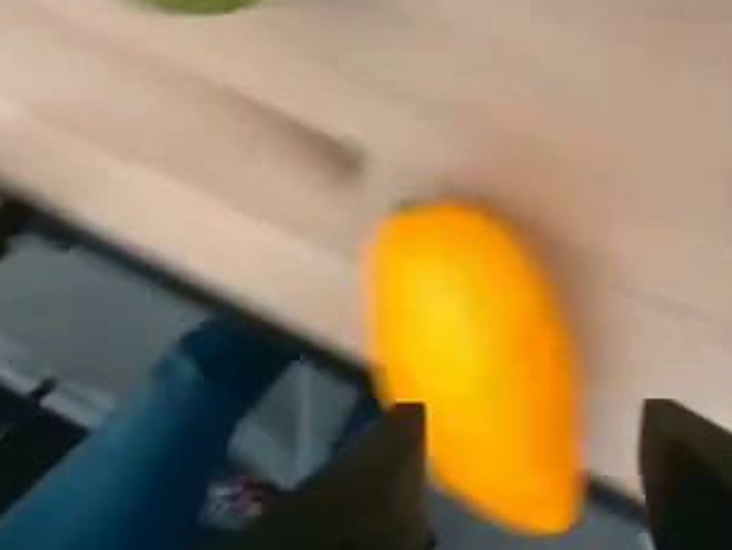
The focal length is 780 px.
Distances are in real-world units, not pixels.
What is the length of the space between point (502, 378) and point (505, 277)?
0.090ft

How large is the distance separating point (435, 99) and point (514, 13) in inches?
1.39

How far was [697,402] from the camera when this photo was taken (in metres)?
0.237

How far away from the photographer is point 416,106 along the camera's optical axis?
22.6cm

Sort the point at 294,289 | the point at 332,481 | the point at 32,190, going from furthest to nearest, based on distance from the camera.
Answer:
the point at 32,190, the point at 294,289, the point at 332,481

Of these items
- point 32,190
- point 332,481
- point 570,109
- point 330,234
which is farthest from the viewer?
point 32,190

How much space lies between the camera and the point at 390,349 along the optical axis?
0.744 feet

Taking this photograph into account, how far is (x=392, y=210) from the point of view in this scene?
252mm

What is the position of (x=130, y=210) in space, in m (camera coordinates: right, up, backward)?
(-0.091, 0.025, -0.317)

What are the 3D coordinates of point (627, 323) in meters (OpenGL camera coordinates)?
(0.081, -0.015, -0.233)

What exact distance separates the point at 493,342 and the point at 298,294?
0.362 feet

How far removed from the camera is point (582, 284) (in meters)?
0.233

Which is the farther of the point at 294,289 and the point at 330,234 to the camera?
the point at 294,289

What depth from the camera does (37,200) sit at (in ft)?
1.122

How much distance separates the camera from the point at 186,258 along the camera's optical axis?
318mm

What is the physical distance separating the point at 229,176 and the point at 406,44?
9.1 cm

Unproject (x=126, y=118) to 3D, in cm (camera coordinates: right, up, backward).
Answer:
(-8.4, 5.5, -28.8)

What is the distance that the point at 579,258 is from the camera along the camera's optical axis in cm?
22.7

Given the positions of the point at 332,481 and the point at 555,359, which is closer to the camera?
the point at 332,481

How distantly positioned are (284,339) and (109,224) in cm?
8.5

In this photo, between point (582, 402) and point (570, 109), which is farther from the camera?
point (582, 402)

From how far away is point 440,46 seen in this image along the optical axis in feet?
0.693
